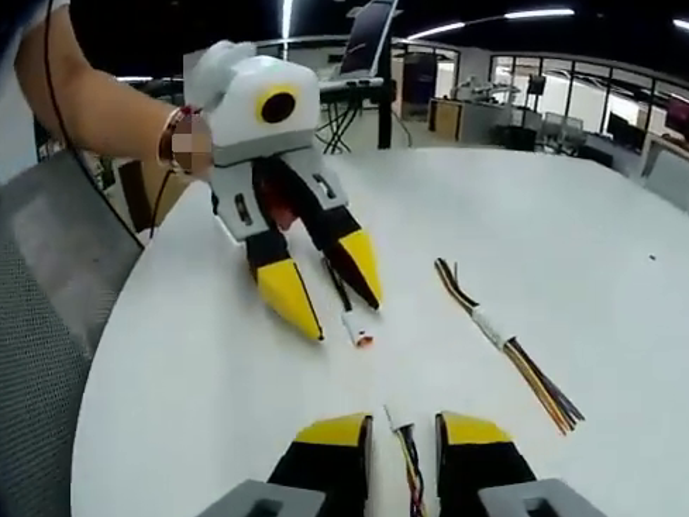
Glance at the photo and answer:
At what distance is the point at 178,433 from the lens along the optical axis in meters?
0.121

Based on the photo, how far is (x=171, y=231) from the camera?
335 millimetres

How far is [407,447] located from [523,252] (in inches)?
8.28

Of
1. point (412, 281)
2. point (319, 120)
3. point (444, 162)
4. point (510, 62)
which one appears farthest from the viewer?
point (510, 62)

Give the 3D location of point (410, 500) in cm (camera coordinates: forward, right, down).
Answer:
(9.0, 2.3, 9.9)

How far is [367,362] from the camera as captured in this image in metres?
0.156

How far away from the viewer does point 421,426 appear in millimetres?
120

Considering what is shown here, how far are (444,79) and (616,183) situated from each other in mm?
6129

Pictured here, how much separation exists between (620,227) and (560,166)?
0.351 m

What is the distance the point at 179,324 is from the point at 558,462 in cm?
25.0

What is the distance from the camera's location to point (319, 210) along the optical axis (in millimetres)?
193

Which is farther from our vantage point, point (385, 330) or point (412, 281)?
point (412, 281)

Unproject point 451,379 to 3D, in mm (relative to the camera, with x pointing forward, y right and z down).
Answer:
(140, 55, 64)

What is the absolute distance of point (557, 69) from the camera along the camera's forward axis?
3884 mm

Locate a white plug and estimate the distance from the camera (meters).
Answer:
(357, 331), 0.176 meters

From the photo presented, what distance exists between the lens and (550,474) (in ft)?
0.273

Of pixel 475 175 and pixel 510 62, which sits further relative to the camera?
pixel 510 62

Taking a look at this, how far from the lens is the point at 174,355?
16.8cm

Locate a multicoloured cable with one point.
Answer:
(414, 506)
